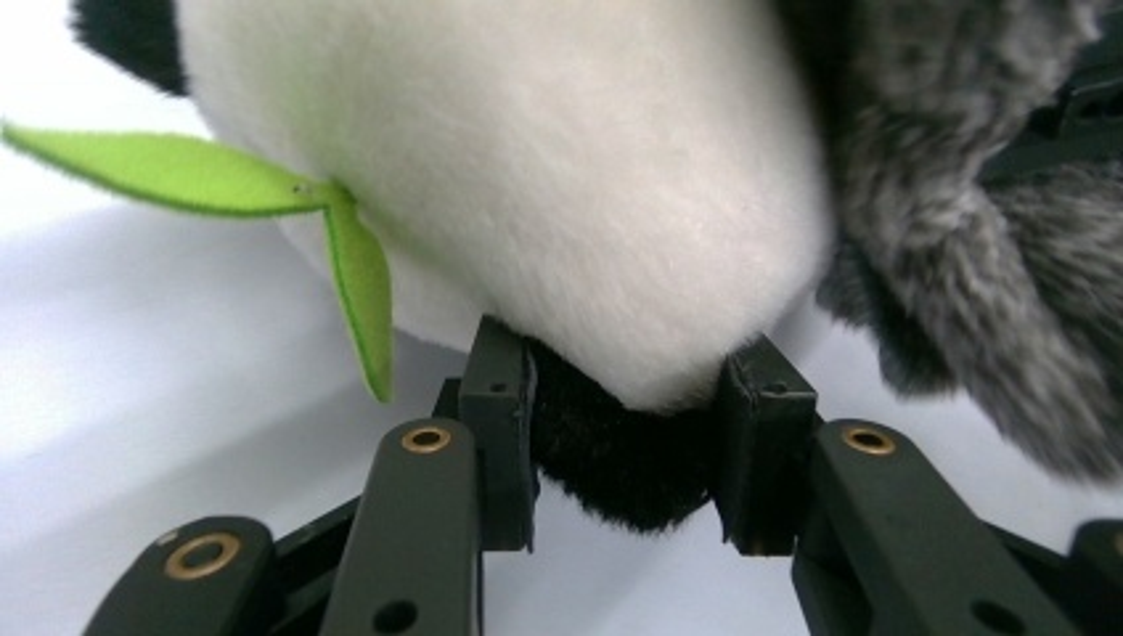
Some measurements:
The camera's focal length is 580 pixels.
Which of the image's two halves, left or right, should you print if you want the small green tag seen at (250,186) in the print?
Left.
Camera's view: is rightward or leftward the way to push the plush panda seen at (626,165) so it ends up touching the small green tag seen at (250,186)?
Leftward.
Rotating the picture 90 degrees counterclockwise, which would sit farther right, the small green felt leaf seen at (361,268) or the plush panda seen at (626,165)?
The small green felt leaf.
